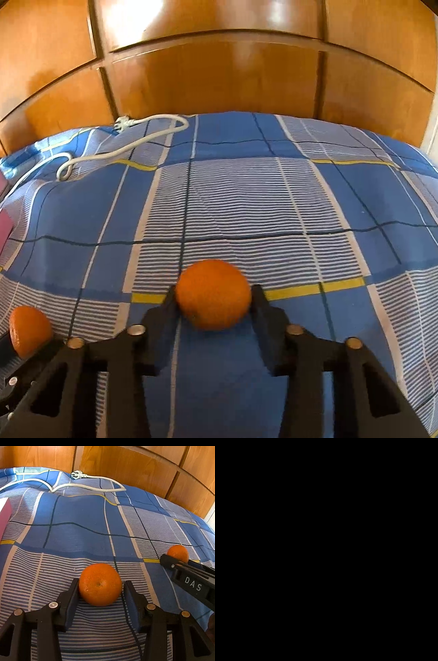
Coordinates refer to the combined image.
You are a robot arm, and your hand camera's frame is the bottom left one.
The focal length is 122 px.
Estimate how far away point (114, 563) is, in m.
0.149
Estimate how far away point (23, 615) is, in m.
0.060
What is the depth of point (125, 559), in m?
0.157
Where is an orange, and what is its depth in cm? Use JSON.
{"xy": [100, 583], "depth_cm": 9.7}
